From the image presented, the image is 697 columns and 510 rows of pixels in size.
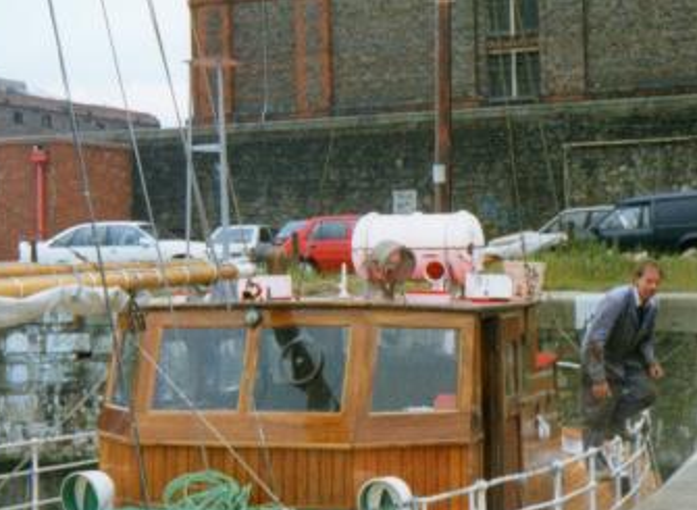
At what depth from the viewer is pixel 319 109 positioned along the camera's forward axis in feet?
149

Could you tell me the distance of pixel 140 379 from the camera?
9.59 m

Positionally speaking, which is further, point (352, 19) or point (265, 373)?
point (352, 19)

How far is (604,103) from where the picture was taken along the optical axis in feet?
125

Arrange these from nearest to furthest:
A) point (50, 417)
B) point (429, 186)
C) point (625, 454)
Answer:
point (625, 454) < point (50, 417) < point (429, 186)

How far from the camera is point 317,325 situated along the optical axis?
30.4 feet

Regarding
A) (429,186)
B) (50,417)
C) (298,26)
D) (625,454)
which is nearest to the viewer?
(625,454)

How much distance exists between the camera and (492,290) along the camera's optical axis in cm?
1005

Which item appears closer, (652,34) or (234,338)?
(234,338)

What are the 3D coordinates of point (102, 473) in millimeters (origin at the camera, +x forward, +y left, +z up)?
(9415, 1485, -1320)

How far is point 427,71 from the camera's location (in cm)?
4369

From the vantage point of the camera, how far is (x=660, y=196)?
3097 cm

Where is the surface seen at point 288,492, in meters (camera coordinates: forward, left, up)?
(9.07, 0.35, -1.39)

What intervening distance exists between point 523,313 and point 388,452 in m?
2.06

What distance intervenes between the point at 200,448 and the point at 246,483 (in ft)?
1.14

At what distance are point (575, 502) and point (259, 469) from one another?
3.84 metres

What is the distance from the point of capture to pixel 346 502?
8972mm

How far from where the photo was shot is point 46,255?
2762 centimetres

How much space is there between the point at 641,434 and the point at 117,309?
5039 millimetres

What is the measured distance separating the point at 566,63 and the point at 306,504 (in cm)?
3471

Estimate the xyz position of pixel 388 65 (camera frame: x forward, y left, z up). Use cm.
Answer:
(4446, -115, 550)

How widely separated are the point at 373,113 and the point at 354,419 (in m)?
35.2
